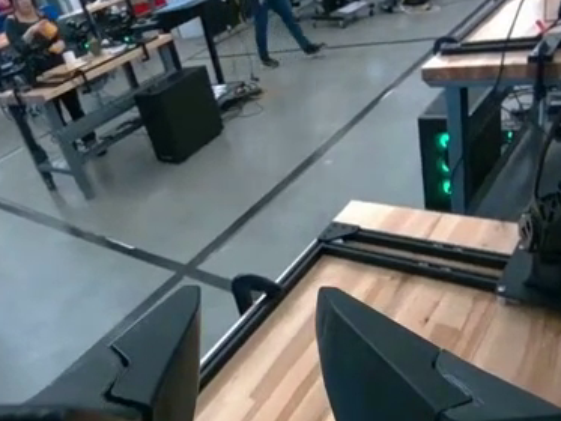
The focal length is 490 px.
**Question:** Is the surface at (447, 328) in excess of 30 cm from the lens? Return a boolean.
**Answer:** true

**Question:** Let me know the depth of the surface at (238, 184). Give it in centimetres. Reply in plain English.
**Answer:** The surface at (238, 184) appears at a camera distance of 302.0 cm.

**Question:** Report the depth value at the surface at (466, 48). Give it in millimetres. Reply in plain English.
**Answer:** The estimated depth of the surface at (466, 48) from the camera is 1743 mm.

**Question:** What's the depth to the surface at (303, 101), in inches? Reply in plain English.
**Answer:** The distance between the lens and the surface at (303, 101) is 158.4 in.

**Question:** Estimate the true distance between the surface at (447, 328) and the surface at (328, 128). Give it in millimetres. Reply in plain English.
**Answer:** The surface at (447, 328) and the surface at (328, 128) sit about 2815 mm from each other.

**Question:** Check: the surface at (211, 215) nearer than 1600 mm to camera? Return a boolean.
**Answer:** false

